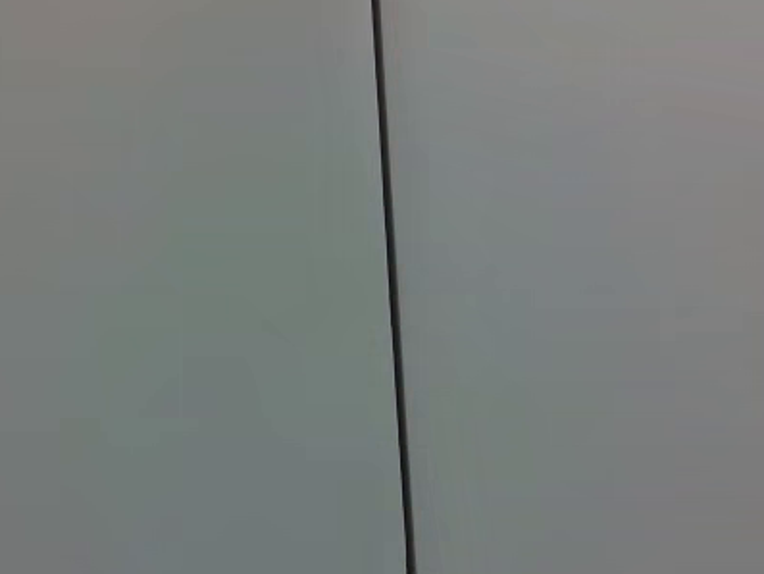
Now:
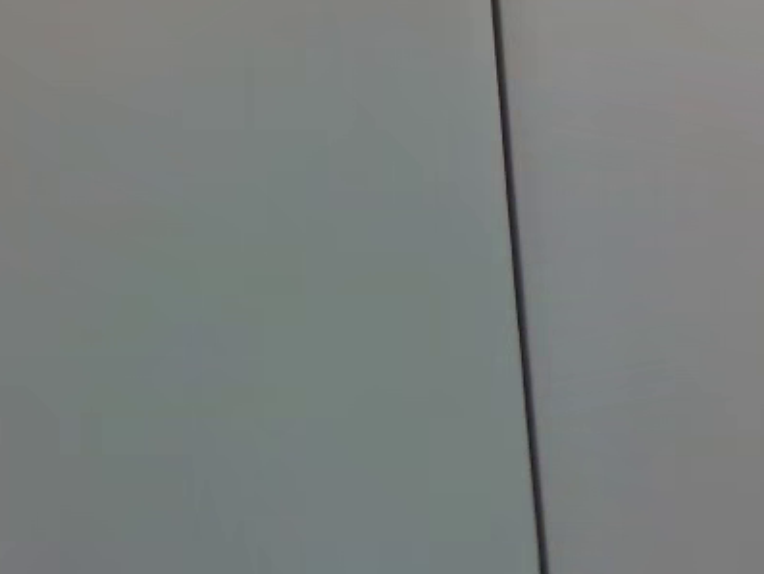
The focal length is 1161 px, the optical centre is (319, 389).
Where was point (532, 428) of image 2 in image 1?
[402, 417]
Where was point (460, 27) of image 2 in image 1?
[340, 23]
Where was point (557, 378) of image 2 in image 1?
[427, 369]
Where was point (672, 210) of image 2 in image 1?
[540, 208]
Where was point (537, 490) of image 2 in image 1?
[406, 477]
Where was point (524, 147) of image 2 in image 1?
[400, 143]
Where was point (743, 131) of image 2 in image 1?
[609, 134]
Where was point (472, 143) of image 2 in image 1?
[349, 138]
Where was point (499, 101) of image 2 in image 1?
[377, 97]
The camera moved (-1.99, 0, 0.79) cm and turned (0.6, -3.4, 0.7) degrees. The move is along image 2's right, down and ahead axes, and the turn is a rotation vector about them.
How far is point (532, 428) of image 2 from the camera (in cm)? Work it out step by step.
In image 1: (402, 417)
Lens distortion: small
Corrected for the turn = (402, 417) rotated by (-0.6, 3.4, -0.7) degrees = (472, 428)
Parallax in x = 472 - 532 = -60 px
Pixels from centre = 472 - 319 = 153 px
Depth = (focal length * move right - pixels from centre * move ahead) / parallax = (1161 * (-1.99) - 153 * 0.79) / (-60) = (-2310.39 - 120.87) / (-60) = -2431.26 / (-60) = 40.5 cm
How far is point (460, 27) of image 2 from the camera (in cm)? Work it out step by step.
In image 1: (340, 23)
Lens distortion: small
Corrected for the turn = (340, 23) rotated by (-0.6, 3.4, -0.7) degrees = (404, 35)
Parallax in x = 404 - 460 = -56 px
Pixels from centre = 404 - 319 = 85 px
Depth = (focal length * move right - pixels from centre * move ahead) / parallax = (1161 * (-1.99) - 85 * 0.79) / (-56) = (-2310.39 - 67.15) / (-56) = -2377.54 / (-56) = 42.5 cm
